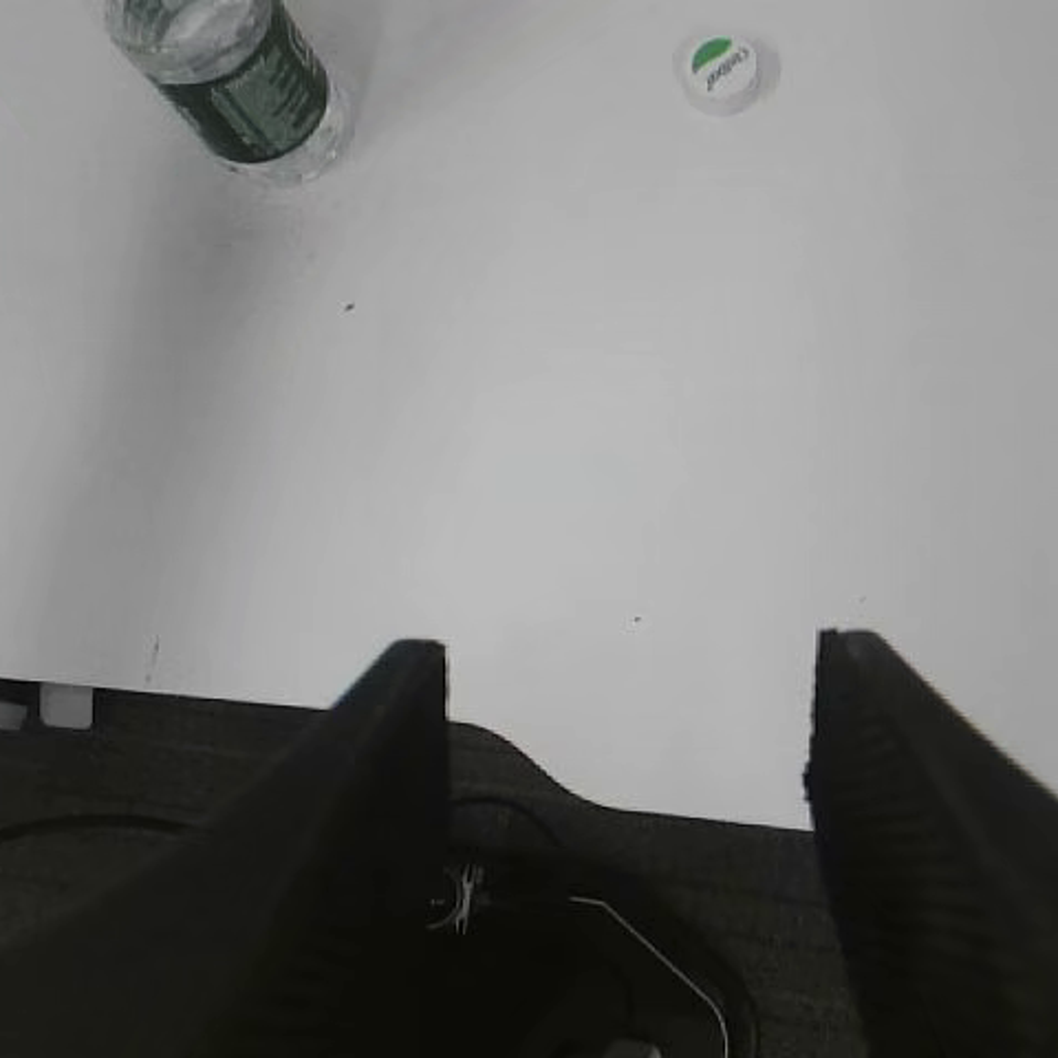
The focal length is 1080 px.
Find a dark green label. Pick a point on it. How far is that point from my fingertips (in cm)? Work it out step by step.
Where the fingertips would meet: at (632, 715), depth ≈ 12.1 cm
Dark green label: at (256, 111), depth ≈ 42.6 cm
Ahead = object depth - fingertip depth = 42.6 - 12.1 = 30.5 cm
Right of the fingertips ≈ -15.0 cm
Down from the fingertips ≈ -17.3 cm
Straight-line distance = √(ahead² + right² + down²) = √(30.5² + (-15.0)² + (-17.3)²) = 38.1 cm
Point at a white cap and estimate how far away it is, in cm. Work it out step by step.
Position in the image: (717, 67)
Edges: (679, 76), (759, 76)
Apparent size = 759 - 679 = 80 px
True size ≈ 3.4 cm
Depth = focal length × true size / apparent size = 1080 × 3.4 / 80 = 45.9 cm
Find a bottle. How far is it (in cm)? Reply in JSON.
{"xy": [232, 65], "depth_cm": 40.4}
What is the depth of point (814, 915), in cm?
100.7
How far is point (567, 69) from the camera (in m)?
0.476
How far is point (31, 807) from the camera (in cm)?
116.5
